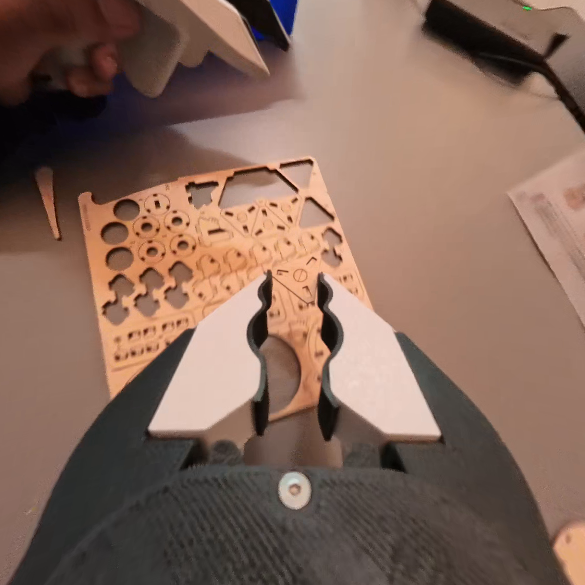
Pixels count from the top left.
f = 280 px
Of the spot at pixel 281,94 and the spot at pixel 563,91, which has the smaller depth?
the spot at pixel 281,94
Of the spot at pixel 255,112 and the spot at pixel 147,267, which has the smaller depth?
the spot at pixel 147,267
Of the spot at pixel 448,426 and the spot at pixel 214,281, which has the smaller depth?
the spot at pixel 448,426
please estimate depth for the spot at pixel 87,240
0.194 m
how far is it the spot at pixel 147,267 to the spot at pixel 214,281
0.047 m
